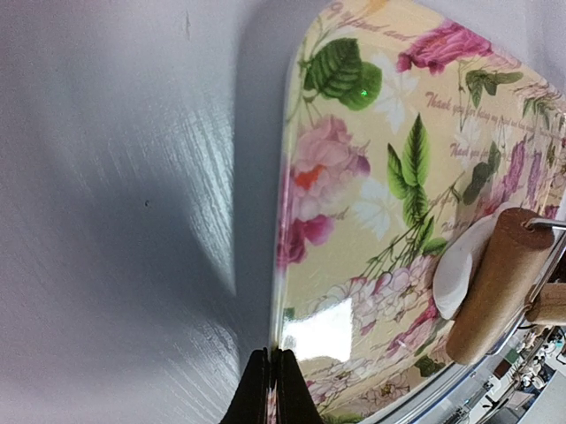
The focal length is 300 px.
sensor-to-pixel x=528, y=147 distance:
14 cm
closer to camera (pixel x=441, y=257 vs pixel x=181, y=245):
Pixel x=181, y=245
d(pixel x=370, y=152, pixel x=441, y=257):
8 cm
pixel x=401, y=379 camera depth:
17 cm
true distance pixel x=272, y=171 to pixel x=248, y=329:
6 cm
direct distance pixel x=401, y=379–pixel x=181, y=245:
19 cm
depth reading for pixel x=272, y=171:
8 cm
